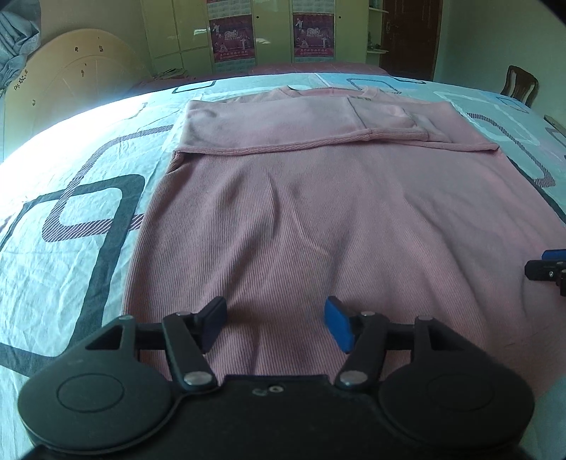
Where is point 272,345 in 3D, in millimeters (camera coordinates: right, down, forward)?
(-3, 61, 144)

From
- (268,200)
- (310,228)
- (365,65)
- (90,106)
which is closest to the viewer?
(310,228)

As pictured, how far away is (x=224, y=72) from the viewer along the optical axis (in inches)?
83.41

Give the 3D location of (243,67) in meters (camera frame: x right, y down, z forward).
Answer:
(-0.311, -1.630, 2.092)

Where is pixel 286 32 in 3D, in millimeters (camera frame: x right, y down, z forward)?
(87, -1909, 1865)

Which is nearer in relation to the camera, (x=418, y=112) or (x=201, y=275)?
(x=201, y=275)

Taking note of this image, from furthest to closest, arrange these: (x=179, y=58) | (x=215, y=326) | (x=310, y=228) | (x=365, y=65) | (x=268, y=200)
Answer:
(x=179, y=58) → (x=365, y=65) → (x=268, y=200) → (x=310, y=228) → (x=215, y=326)

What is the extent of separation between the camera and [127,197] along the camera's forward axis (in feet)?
0.836

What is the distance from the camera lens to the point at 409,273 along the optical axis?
170mm

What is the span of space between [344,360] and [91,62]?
5.904 feet

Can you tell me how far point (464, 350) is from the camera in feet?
0.212

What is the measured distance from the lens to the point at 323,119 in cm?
32.9

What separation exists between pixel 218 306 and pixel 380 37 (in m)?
3.408

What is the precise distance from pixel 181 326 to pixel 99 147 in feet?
1.415

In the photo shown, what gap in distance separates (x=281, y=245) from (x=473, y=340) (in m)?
0.154

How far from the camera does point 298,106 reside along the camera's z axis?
1.190 feet

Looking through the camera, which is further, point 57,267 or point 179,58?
point 179,58

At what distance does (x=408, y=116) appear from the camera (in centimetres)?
34.4

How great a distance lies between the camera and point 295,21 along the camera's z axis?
178.6 cm

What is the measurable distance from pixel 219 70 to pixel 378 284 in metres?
2.606

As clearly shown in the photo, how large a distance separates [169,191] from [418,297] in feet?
0.776

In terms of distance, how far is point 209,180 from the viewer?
0.259 metres
